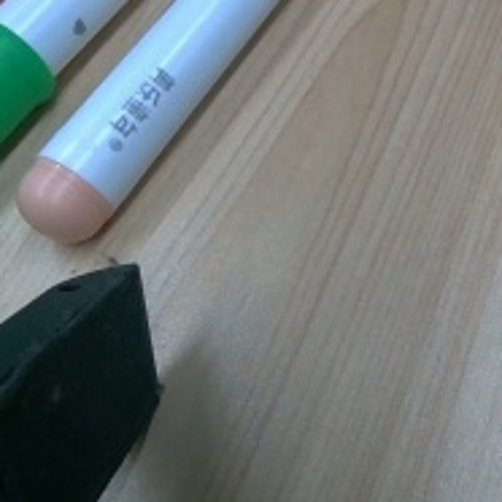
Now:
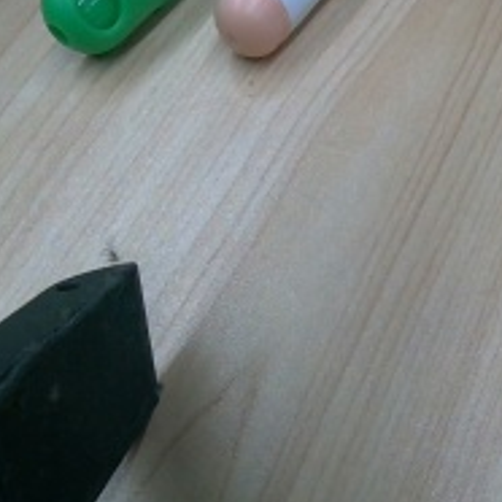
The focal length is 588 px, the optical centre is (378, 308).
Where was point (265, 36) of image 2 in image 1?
[78, 225]
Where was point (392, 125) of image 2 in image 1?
[238, 315]
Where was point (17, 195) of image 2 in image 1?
out of view
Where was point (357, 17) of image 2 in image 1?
[201, 174]
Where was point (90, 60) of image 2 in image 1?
out of view
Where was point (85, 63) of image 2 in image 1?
out of view
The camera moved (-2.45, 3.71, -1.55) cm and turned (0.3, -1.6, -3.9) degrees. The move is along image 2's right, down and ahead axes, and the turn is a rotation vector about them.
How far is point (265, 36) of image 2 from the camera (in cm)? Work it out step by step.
In image 1: (78, 225)
Lens distortion: small
With the camera's turn undone = (78, 225) rotated by (-0.3, 1.6, 3.9) degrees = (105, 210)
Shift in y = 210 − 36 = 174 px
Pixels from centre = 210 − 308 = -98 px
Depth = (focal length × move down − pixels from centre × move ahead) / shift = (588 × 3.71 − (-98) × (-1.55)) / 174 = (2181.48 − 151.9) / 174 = 2029.58 / 174 = 11.7 cm
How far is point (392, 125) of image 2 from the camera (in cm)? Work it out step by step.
In image 1: (238, 315)
Lens distortion: small
With the camera's turn undone = (238, 315) rotated by (-0.3, 1.6, 3.9) degrees = (255, 309)
Shift in y = 309 − 125 = 184 px
Pixels from centre = 309 − 308 = 1 px
Depth = (focal length × move down − pixels from centre × move ahead) / shift = (588 × 3.71 − 1 × (-1.55)) / 184 = (2181.48 − (-1.55)) / 184 = 2183.03 / 184 = 11.9 cm
